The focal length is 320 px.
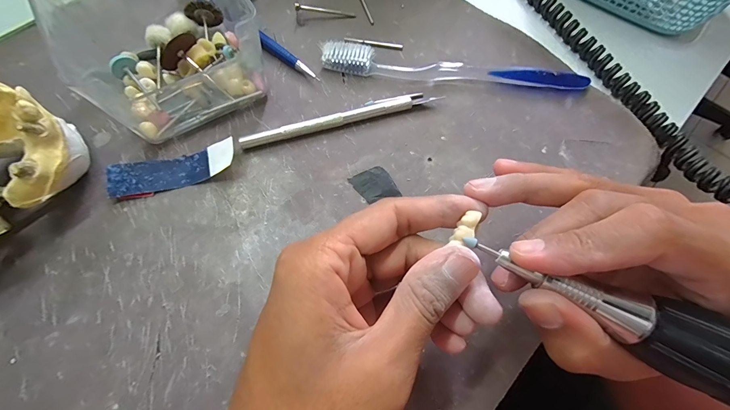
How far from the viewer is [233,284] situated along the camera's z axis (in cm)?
17.6

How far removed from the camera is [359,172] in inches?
8.02

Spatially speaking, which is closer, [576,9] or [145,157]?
[145,157]

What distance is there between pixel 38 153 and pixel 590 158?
0.319 metres

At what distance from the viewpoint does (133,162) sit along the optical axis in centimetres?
19.8

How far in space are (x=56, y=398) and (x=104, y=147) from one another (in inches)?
5.47

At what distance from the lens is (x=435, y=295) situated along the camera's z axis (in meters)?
0.119

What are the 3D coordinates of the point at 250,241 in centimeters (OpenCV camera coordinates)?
(-6.6, 2.1, 18.5)

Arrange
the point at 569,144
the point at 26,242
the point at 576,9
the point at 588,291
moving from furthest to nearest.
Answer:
the point at 576,9, the point at 569,144, the point at 26,242, the point at 588,291

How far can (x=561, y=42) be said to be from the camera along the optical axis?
0.256 meters

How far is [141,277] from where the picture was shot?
175mm

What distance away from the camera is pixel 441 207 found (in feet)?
0.456

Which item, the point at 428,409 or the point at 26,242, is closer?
the point at 428,409

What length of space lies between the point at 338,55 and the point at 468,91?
96mm

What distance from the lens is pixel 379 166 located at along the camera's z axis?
20.4 cm

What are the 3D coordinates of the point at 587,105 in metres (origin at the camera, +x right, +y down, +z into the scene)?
(0.159, -0.071, 0.230)

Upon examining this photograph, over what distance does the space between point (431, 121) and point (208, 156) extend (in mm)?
146

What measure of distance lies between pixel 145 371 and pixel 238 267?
0.064 m

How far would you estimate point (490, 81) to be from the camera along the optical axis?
23.1 centimetres

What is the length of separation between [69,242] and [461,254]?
0.210 meters

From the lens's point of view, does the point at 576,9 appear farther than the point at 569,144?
Yes

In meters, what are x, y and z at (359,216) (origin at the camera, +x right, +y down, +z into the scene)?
(-0.002, 0.005, 0.133)

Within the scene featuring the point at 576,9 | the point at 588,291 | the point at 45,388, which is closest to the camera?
the point at 588,291
